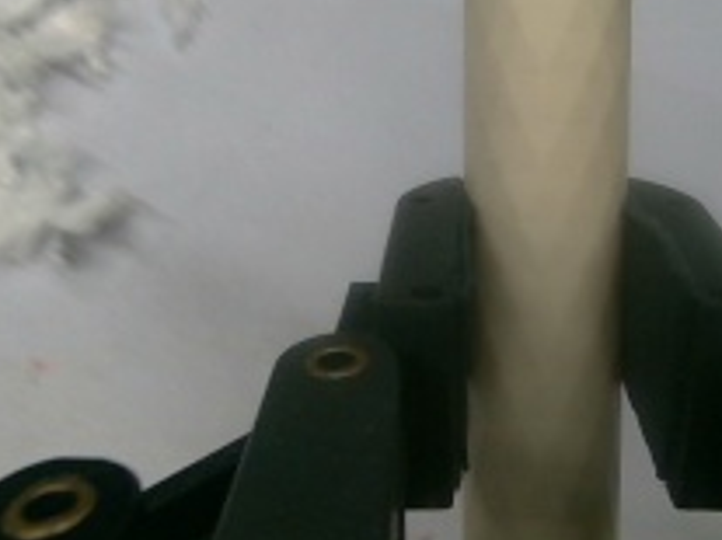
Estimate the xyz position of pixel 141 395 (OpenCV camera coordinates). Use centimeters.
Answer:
(-5.1, 3.0, 19.4)

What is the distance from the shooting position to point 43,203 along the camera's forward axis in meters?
0.23

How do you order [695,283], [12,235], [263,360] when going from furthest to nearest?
[12,235]
[263,360]
[695,283]

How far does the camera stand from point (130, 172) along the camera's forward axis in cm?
23.1

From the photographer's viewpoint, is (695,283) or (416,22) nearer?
(695,283)

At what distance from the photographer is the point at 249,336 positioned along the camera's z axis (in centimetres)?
19.9

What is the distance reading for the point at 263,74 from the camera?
0.25 meters

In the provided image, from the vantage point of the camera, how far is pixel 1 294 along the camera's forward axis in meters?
0.21

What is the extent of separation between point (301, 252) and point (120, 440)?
63 millimetres

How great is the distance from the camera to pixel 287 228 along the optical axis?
0.706 feet

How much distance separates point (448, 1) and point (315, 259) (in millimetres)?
114

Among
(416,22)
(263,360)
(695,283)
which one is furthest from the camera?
(416,22)

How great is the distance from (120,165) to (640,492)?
169mm

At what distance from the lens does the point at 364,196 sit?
0.718 feet

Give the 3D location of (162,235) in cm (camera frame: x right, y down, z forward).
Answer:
(-5.3, -1.0, 21.9)

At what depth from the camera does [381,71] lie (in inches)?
9.64

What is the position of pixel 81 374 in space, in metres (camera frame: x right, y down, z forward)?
(-0.067, 0.025, 0.199)

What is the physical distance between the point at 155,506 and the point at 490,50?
63 millimetres

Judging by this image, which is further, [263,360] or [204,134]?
[204,134]

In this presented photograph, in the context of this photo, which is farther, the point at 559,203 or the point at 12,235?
the point at 12,235

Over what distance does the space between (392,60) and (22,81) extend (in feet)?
0.39

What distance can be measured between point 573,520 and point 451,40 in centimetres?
19.0

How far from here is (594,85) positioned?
0.295ft
